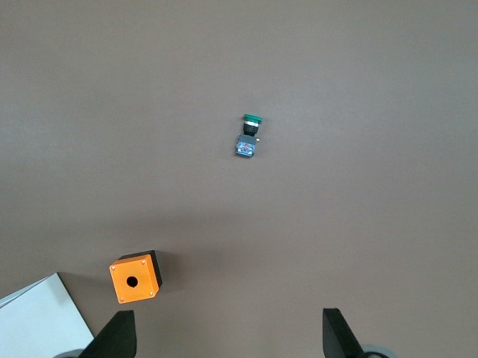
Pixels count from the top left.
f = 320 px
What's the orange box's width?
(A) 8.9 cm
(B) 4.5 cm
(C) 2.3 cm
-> A
